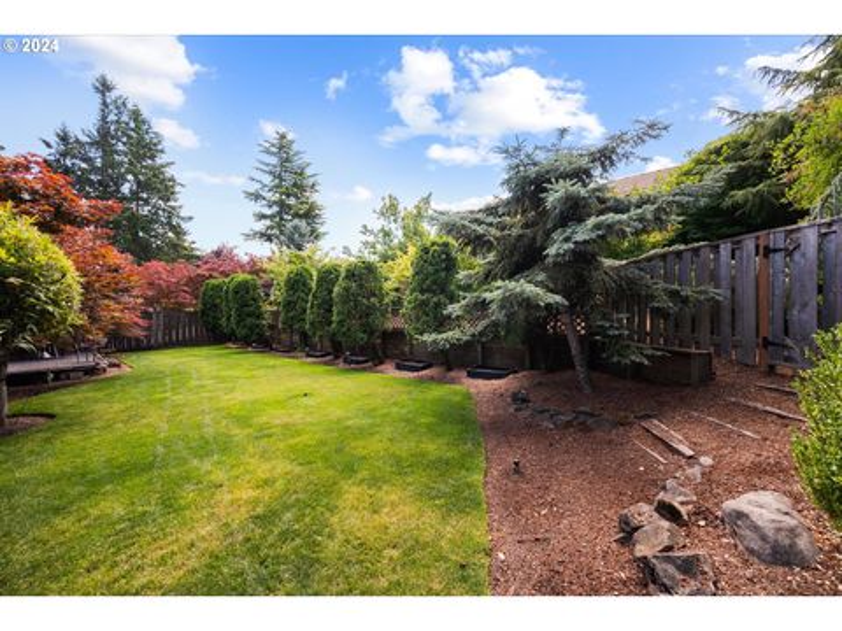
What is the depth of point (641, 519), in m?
2.035
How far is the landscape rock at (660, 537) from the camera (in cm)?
183.2
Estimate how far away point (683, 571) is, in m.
1.629
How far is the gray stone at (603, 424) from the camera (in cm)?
359.0
